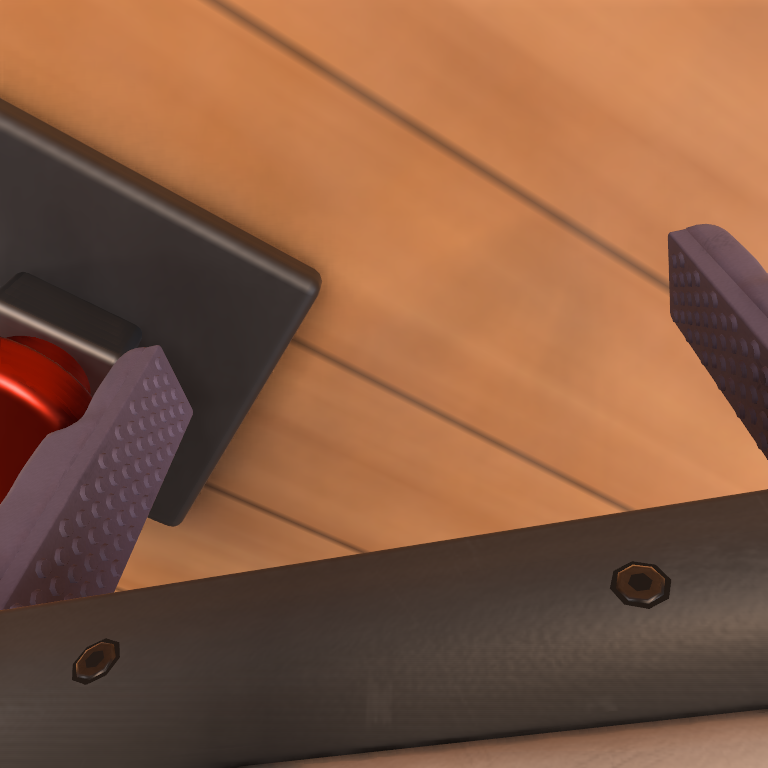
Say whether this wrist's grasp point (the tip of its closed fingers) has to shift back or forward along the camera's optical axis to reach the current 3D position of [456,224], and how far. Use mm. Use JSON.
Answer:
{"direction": "forward", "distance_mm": 33}

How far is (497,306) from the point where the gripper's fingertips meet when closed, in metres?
0.055

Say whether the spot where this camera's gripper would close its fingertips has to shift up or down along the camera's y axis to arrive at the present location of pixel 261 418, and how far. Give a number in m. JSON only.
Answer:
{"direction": "down", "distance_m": 0.023}

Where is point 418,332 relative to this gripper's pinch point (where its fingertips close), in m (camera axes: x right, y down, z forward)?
(0.005, -0.003, 0.052)

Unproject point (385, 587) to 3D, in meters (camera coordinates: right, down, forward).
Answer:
(0.000, 0.019, 0.064)

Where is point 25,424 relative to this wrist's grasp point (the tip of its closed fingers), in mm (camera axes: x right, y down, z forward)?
(-82, 21, -6)

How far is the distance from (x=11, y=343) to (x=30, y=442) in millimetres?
22

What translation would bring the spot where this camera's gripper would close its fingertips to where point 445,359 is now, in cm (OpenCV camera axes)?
(1.3, 0.5, 5.7)

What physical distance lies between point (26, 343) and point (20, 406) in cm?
3.5

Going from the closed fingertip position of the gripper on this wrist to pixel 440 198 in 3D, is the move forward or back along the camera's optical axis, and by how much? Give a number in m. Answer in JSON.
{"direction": "forward", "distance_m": 0.029}

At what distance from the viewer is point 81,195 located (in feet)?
0.562

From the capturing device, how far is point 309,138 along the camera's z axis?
17.3cm

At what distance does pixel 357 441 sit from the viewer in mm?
227

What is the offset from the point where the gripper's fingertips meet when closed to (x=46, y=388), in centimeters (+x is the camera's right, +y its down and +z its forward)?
(-7.7, 1.3, -0.6)

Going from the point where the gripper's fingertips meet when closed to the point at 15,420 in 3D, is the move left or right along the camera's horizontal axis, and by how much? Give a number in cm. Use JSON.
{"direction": "left", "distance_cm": 8.4}

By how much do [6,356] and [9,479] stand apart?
3.0cm

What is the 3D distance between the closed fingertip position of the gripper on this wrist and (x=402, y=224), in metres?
0.045

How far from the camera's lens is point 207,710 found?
58 millimetres

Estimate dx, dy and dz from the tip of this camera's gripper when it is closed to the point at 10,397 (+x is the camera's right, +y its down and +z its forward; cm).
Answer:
(-8.3, 1.5, -1.0)

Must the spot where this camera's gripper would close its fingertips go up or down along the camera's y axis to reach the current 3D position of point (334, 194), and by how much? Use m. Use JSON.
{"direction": "up", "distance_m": 0.038}
